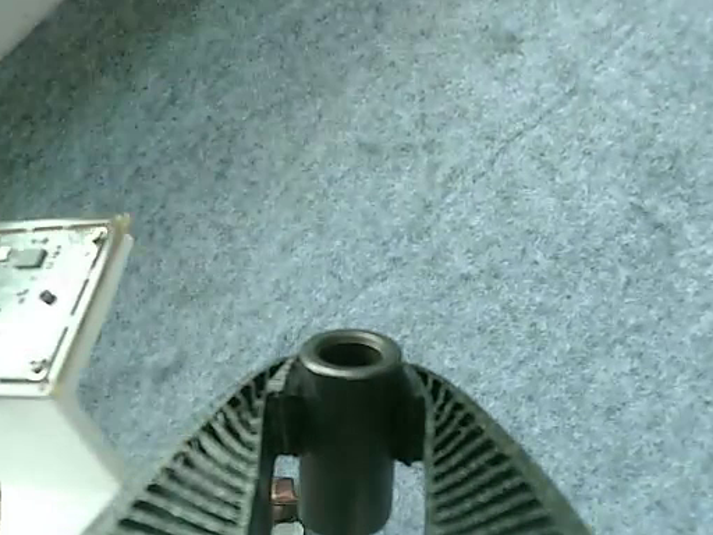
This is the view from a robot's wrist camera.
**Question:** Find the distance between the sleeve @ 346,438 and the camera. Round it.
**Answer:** Approximately 11 cm.

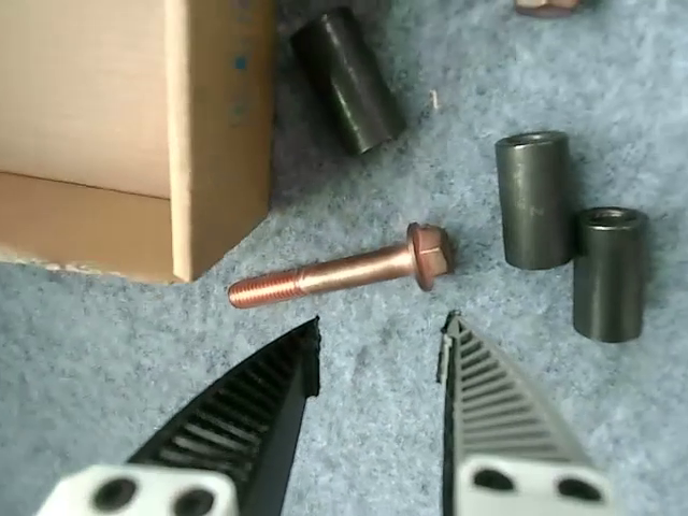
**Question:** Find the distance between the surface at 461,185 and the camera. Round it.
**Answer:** Approximately 14 cm.

